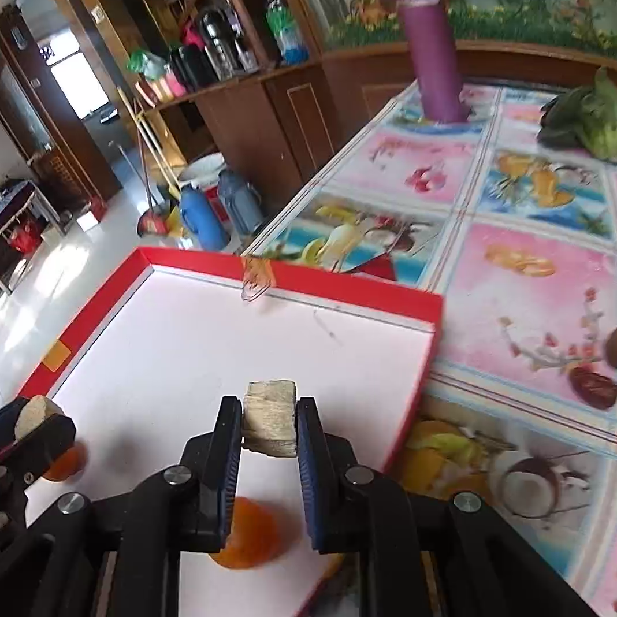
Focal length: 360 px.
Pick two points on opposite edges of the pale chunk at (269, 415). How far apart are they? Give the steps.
Actual span ≈ 2.6 cm
Edges: (269, 380), (269, 456)
Span in the image = 456 - 380 = 76 px
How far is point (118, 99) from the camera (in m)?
1.676
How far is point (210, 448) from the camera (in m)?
0.088
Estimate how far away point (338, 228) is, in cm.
28.1
